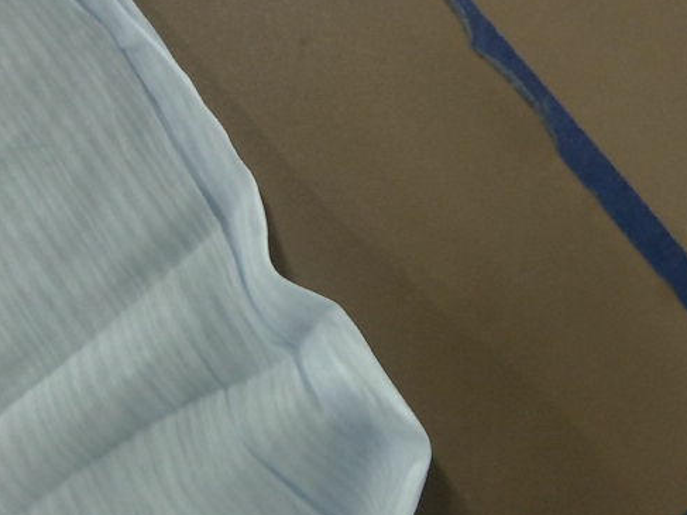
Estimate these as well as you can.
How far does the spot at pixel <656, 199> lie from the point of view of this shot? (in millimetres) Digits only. 184
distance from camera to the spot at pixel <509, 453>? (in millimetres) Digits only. 182
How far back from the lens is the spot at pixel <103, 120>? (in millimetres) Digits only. 205
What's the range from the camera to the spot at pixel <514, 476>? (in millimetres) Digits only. 182
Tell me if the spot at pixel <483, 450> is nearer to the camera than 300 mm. Yes.
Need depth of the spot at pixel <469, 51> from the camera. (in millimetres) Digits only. 194
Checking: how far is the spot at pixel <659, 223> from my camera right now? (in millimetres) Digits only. 183
